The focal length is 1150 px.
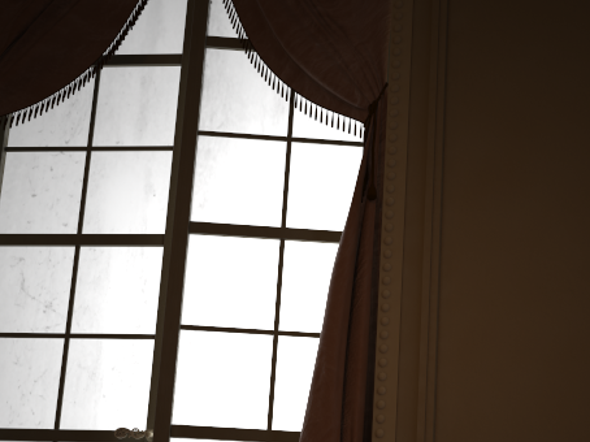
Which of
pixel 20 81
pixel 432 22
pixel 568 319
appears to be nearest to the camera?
pixel 568 319

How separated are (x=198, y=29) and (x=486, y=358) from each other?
4.79 feet

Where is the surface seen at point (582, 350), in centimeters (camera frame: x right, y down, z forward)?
(72, 32, 284)

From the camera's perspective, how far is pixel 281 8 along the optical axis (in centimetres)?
358

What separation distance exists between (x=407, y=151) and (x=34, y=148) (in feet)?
4.15

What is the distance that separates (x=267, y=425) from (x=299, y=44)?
3.68 feet

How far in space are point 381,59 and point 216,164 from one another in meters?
0.59

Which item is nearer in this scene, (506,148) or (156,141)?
(506,148)

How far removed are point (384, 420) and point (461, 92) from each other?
3.14 ft

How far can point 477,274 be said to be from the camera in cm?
306

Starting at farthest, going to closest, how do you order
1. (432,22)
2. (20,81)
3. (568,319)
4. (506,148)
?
1. (20,81)
2. (432,22)
3. (506,148)
4. (568,319)

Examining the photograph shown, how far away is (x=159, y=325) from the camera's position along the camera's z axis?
3.50 metres

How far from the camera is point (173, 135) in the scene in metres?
3.76

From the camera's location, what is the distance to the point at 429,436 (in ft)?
9.61

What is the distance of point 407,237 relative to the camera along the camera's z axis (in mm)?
3190

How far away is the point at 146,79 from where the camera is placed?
12.7 feet

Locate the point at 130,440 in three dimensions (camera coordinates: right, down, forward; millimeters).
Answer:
(-485, 644, 3391)

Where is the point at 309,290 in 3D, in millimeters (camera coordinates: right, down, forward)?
(45, 207, 3437)

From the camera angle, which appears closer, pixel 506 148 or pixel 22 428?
pixel 506 148

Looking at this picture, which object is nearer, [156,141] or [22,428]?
[22,428]

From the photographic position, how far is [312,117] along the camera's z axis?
3.65m

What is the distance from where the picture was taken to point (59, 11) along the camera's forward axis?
3706 millimetres

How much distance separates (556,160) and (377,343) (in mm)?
684
